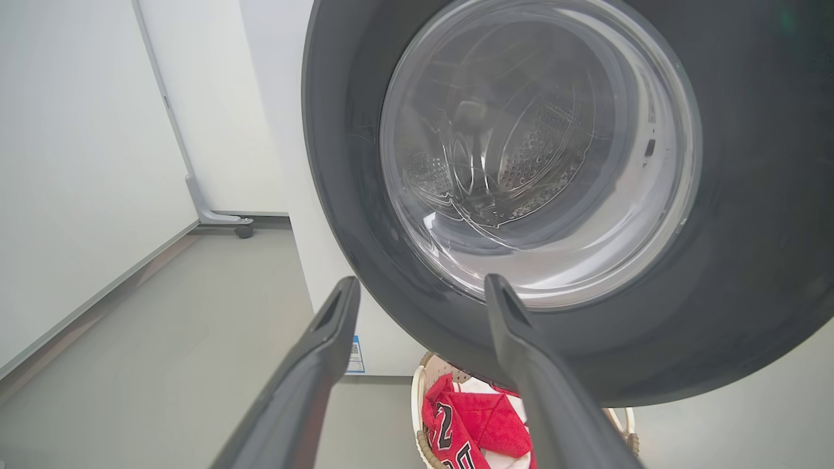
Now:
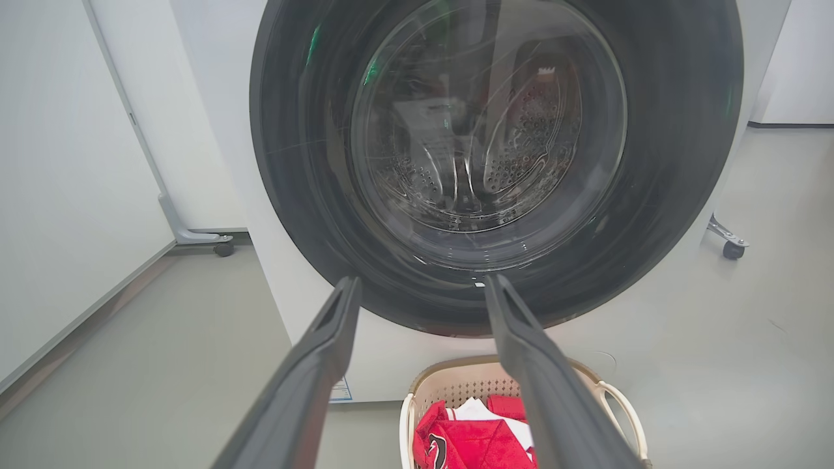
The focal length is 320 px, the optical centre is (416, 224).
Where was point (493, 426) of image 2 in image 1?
[495, 399]
